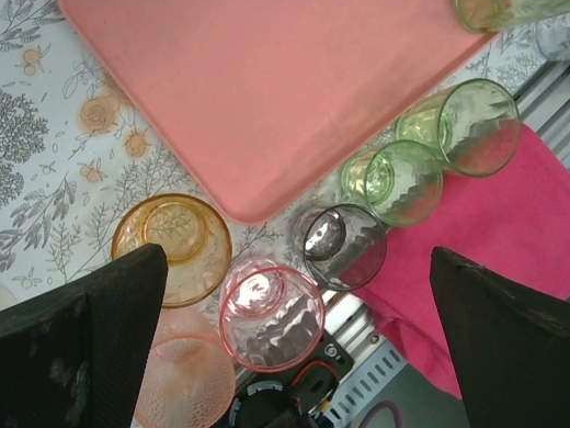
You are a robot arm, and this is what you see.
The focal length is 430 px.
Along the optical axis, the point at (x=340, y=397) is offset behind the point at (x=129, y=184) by 79 millimeters.
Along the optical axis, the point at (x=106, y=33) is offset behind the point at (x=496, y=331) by 258 millimeters.
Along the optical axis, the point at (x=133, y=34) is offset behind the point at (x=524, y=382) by 275 millimeters.
